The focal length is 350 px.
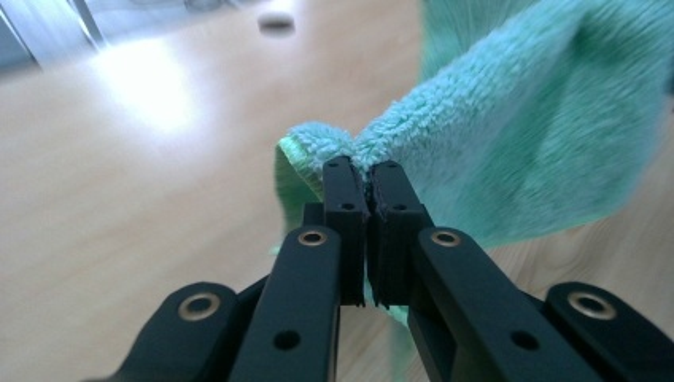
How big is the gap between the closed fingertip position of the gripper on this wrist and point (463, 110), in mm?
56

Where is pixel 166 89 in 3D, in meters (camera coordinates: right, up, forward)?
(-0.180, 0.107, 0.365)

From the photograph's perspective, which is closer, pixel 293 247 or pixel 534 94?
pixel 293 247

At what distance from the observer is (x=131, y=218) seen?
259 millimetres

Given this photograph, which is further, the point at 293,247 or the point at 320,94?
the point at 320,94

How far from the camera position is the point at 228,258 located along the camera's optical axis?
0.793ft

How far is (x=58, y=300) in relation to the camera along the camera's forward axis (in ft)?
0.713

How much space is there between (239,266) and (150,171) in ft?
0.409

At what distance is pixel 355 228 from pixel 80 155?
31.6 cm

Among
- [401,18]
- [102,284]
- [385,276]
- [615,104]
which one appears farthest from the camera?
[401,18]

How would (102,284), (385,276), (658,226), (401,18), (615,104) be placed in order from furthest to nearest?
(401,18) > (658,226) > (102,284) > (615,104) > (385,276)

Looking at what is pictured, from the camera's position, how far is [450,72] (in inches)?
5.51

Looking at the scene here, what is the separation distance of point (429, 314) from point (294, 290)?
0.111 feet

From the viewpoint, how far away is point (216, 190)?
281 millimetres

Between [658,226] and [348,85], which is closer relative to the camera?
[658,226]

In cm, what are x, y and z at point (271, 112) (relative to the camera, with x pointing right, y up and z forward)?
(-6.5, 7.9, 34.8)

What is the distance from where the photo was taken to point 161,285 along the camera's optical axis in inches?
8.93

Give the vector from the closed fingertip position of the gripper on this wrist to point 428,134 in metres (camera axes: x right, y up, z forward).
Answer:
(0.024, 0.027, 0.016)

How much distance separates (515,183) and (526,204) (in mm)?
12

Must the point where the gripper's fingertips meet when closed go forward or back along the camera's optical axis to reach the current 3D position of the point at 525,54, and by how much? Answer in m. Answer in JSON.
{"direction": "forward", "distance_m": 0.023}

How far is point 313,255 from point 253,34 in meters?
0.448

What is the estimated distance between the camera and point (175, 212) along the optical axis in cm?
26.4

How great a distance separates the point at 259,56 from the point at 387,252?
1.274 feet

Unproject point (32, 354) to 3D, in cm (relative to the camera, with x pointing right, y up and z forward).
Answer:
(-17.5, -9.5, 19.8)

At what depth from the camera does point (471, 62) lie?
13.9 cm

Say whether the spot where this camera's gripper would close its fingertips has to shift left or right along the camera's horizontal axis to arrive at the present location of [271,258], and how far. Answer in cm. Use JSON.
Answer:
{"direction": "left", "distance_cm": 5.6}

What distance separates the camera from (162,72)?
0.385 metres
